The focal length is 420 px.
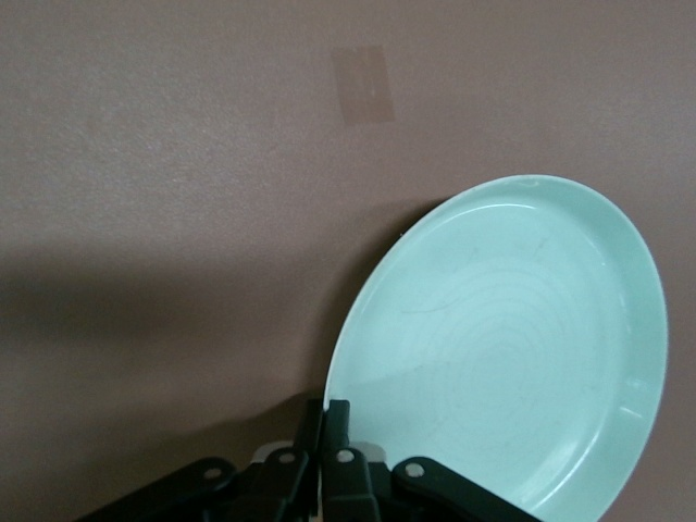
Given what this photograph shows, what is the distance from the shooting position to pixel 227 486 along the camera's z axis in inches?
4.24

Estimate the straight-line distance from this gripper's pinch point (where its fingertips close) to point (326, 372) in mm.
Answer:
21

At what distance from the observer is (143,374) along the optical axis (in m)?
0.137

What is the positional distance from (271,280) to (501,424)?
0.417 ft

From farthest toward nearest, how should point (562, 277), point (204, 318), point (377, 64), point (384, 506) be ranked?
point (562, 277), point (377, 64), point (204, 318), point (384, 506)

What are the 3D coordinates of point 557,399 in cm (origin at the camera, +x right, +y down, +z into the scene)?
(10.1, 6.6, 20.5)

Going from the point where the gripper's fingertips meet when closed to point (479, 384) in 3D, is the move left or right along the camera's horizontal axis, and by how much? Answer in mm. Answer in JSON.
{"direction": "right", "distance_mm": 67}

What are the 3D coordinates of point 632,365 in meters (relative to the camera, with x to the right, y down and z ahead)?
(0.142, 0.051, 0.212)

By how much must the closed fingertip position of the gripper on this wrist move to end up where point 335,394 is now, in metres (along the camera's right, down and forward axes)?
(0.004, -0.014, -0.007)

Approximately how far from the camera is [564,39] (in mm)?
207

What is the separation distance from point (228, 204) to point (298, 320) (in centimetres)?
4.9

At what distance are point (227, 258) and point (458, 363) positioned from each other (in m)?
0.106

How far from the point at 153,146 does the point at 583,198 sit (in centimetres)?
16.7

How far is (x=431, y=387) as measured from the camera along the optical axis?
17.8 cm

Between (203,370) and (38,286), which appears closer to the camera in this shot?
(38,286)

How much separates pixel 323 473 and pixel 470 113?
0.508 feet

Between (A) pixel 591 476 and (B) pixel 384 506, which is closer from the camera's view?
(B) pixel 384 506

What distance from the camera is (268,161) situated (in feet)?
0.489

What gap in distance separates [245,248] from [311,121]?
2.08 inches

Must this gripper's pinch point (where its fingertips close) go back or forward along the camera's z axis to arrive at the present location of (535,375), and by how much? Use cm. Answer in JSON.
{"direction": "forward", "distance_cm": 3.4}

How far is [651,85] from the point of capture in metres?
0.237

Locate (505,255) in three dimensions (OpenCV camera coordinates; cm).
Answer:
(6.5, -0.5, 17.9)

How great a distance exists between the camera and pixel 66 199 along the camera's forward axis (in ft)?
0.409

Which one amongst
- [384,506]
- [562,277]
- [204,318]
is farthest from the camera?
[562,277]

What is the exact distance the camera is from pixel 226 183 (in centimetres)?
14.4

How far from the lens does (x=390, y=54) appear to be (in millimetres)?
167
